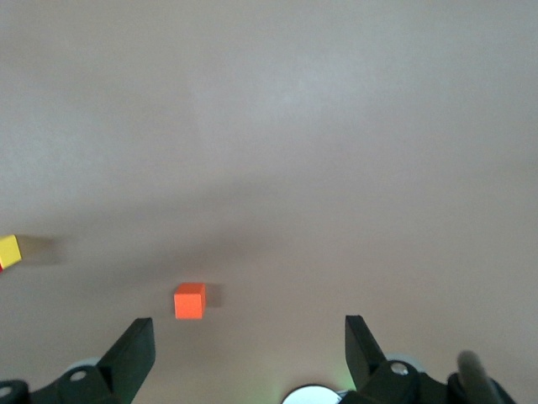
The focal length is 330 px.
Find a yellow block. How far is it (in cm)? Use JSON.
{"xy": [10, 252], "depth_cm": 60.3}
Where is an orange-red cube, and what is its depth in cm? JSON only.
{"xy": [189, 296], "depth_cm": 60.1}
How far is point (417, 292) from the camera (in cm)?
66.5
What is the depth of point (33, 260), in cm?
63.1
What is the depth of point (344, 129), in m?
0.59
